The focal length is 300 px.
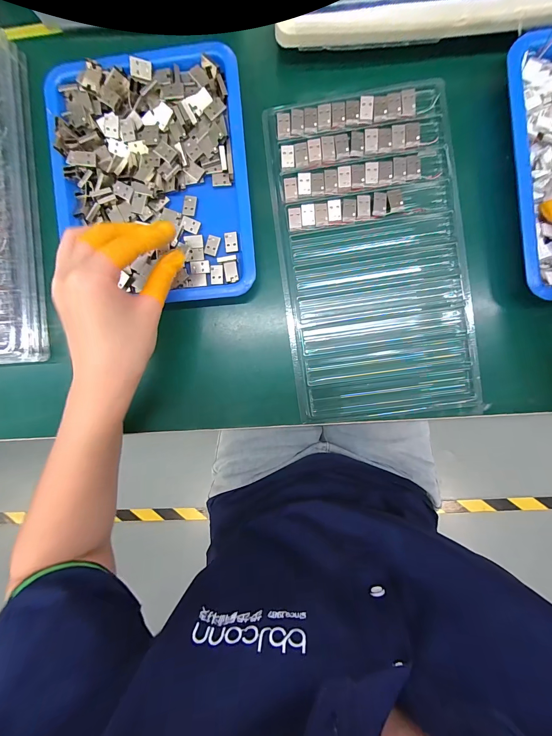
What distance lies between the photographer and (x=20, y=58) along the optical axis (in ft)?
0.936

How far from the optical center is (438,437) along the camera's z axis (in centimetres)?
100.4

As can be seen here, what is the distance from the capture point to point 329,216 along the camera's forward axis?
0.901 ft

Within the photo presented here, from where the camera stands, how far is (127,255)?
211 mm

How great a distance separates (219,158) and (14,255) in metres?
0.209

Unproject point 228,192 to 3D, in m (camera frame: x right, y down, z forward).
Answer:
(-0.045, -0.163, 0.279)

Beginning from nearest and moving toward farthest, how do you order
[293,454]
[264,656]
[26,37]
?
[264,656] → [26,37] → [293,454]

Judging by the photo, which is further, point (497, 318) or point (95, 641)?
point (497, 318)

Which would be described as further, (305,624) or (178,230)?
(178,230)

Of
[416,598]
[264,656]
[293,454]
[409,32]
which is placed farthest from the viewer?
[293,454]

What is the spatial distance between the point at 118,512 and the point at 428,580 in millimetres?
1138

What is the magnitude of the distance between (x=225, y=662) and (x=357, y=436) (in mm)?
329

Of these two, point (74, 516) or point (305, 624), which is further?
point (74, 516)

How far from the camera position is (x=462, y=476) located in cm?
98.7

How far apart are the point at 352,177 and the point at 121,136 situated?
212 mm

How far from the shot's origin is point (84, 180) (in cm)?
26.8

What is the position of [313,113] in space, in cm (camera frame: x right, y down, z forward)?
(3.4, -22.9, 27.1)

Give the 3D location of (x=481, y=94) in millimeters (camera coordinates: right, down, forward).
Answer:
(188, -249, 274)

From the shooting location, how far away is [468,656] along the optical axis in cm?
17.5

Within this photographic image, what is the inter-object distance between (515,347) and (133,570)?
1.079 metres

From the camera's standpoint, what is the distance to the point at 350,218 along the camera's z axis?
274mm

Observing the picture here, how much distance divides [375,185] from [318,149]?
61 mm

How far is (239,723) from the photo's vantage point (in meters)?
0.152
